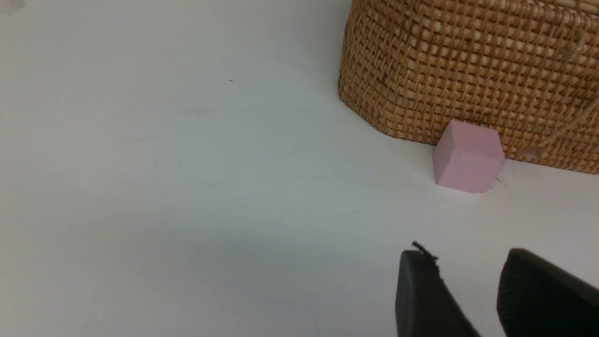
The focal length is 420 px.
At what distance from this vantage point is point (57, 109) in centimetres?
29.7

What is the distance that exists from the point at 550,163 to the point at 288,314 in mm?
259

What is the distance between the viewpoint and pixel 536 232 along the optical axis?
291 mm

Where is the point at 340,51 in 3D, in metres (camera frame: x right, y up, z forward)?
(0.040, 0.124, 0.429)

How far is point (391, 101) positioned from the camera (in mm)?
317

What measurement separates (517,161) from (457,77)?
101 millimetres

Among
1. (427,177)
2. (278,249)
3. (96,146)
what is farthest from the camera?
(427,177)

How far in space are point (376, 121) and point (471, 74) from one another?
7.6 cm

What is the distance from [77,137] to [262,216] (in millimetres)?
136

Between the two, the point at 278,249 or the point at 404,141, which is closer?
the point at 278,249

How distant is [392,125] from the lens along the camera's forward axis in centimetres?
32.9

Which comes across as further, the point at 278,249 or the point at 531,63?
the point at 531,63

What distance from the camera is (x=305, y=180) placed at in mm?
288

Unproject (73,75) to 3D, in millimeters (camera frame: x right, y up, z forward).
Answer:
(-176, 76, 329)

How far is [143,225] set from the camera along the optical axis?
0.240m

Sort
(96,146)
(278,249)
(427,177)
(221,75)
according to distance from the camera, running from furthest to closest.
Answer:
1. (221,75)
2. (427,177)
3. (96,146)
4. (278,249)

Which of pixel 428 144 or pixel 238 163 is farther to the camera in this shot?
pixel 428 144

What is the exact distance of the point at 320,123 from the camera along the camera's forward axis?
0.337m

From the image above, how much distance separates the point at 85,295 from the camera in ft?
0.676

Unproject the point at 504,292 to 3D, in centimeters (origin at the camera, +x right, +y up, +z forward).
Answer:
(5.5, -3.2, 11.5)

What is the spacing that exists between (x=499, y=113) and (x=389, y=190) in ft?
0.338

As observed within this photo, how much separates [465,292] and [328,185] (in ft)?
0.349

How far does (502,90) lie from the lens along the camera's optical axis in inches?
11.85
